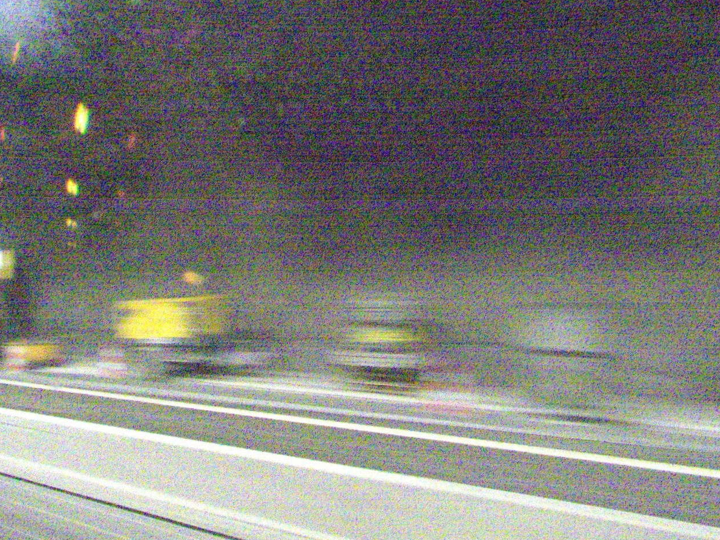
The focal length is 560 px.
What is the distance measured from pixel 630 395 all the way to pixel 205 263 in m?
9.67

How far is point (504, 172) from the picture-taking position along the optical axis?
9899 millimetres

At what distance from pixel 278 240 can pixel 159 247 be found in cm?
391

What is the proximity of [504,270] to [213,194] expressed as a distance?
6.87m

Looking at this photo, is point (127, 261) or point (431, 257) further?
point (127, 261)

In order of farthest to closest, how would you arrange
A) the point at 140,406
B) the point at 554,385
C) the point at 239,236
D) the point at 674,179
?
1. the point at 239,236
2. the point at 674,179
3. the point at 140,406
4. the point at 554,385

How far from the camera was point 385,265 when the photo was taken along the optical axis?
11423mm

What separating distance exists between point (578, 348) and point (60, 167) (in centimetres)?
1361

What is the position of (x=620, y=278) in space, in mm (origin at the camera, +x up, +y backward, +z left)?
(-146, -9300, -4198)

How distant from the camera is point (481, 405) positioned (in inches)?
341

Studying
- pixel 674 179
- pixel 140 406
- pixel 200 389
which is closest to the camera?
pixel 140 406

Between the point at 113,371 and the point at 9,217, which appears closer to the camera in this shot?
the point at 113,371

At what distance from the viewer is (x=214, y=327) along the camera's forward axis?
1135cm

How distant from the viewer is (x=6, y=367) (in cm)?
1306

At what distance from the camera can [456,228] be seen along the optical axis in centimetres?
1060

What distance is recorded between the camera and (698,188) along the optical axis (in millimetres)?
8659

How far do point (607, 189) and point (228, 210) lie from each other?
26.3ft

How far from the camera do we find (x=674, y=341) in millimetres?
8840

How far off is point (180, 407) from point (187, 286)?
256 inches

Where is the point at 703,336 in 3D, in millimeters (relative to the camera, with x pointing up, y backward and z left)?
(-964, -8669, -5157)

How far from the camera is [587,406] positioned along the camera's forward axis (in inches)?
280

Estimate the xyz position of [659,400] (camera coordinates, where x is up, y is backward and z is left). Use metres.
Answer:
(-1.57, -7.12, -3.72)

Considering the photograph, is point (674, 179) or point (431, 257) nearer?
point (674, 179)
